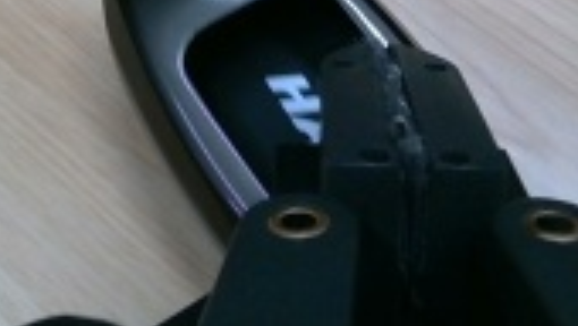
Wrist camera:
the key fob at 188,8 camera depth:
4 in
camera-nearest of the spot at 62,181 and the spot at 433,314:
the spot at 433,314
the spot at 545,96 camera distance:
5 in
the spot at 195,246 camera distance:
4 in
depth of the spot at 538,83:
5 in
